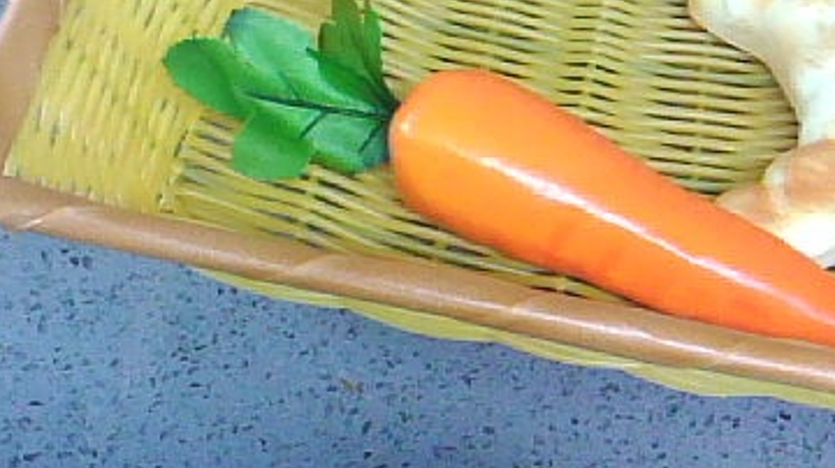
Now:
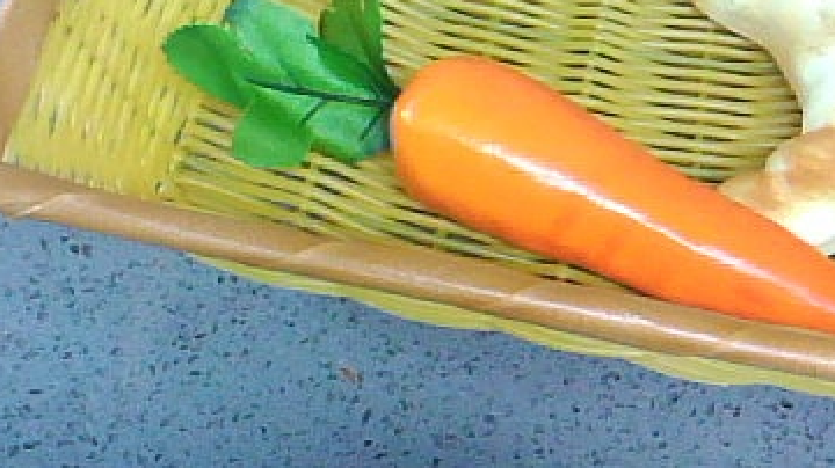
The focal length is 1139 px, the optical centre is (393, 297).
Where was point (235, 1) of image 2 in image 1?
[235, 14]
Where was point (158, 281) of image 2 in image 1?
[158, 293]
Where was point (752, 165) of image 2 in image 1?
[750, 177]
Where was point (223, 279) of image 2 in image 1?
[223, 291]
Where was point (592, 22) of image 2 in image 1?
[590, 34]
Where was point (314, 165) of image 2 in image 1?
[313, 177]
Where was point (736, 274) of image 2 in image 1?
[734, 286]
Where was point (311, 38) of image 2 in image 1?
[311, 51]
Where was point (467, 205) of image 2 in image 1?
[466, 217]
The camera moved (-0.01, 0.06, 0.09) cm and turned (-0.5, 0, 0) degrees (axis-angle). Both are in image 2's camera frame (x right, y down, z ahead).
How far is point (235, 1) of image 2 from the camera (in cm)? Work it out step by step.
In image 1: (235, 14)
Lens distortion: small
Without the rotation = (235, 14) rotated by (0.5, 0, 0) degrees = (235, 3)
Disparity in y = 3 - 1 = 2 px, too small to triangulate
Estimated depth ≈ 29.3 cm
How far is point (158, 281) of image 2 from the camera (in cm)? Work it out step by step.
In image 1: (158, 293)
Lens distortion: small
Without the rotation = (158, 293) rotated by (0.5, 0, 0) degrees = (158, 283)
Disparity in y = 283 - 281 = 2 px, too small to triangulate
Estimated depth ≈ 31.3 cm
